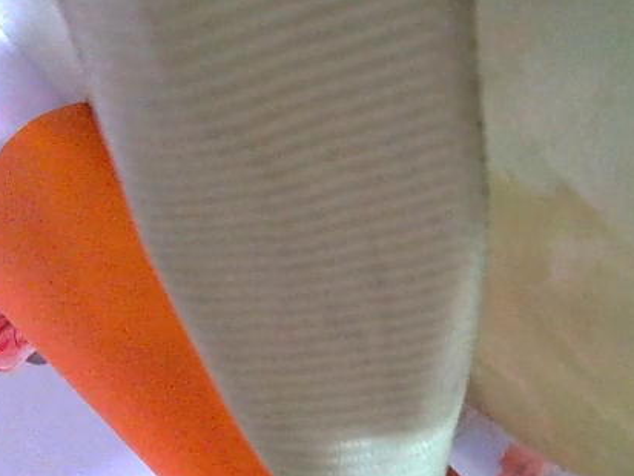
| distance camera to the spot at (619, 160) | 0.05m |
| 3D distance between the ribbon at (312, 220) and the spot at (619, 160) | 0.03m |
| camera range to the ribbon at (312, 220) | 0.06m |
| viewer distance to the spot at (605, 326) | 0.07m |
| deeper of the spot at (565, 189) and the spot at (31, 442) | The spot at (31, 442) |
| the spot at (281, 466) camera range | 0.06m |
| the spot at (452, 312) depth from viewpoint | 0.06m |
